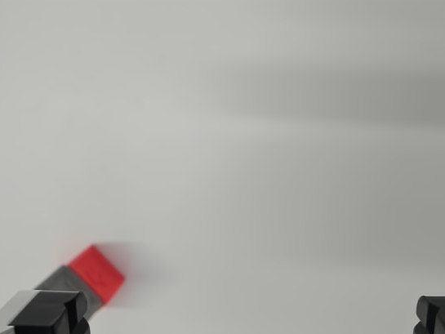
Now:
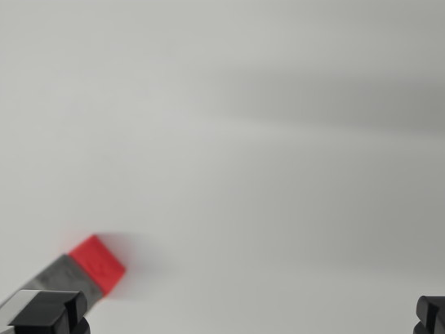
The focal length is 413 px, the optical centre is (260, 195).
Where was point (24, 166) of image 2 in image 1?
[21, 179]
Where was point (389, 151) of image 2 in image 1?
[381, 153]
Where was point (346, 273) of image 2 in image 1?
[343, 275]
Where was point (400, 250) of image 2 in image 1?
[395, 250]
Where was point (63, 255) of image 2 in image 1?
[62, 266]
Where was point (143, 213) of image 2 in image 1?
[140, 222]
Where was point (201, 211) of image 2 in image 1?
[197, 218]
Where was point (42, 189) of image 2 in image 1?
[39, 202]
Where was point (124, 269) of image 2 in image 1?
[123, 278]
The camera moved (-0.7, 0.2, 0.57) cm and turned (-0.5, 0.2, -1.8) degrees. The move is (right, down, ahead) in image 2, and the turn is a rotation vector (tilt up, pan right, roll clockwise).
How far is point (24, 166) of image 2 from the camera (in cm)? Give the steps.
Same point in image 1: (21, 179)
Lens distortion: small
Without the rotation = (21, 179) rotated by (0.5, -0.2, 1.8) degrees = (20, 168)
Shift in x = 20 − 24 = -4 px, too small to triangulate
Estimated depth ≈ 42.4 cm
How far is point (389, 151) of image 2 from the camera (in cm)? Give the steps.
Same point in image 1: (381, 153)
Lens distortion: small
Without the rotation = (381, 153) rotated by (0.5, -0.2, 1.8) degrees = (381, 153)
Shift in x = 381 − 389 = -8 px, too small to triangulate
Estimated depth ≈ 41.4 cm
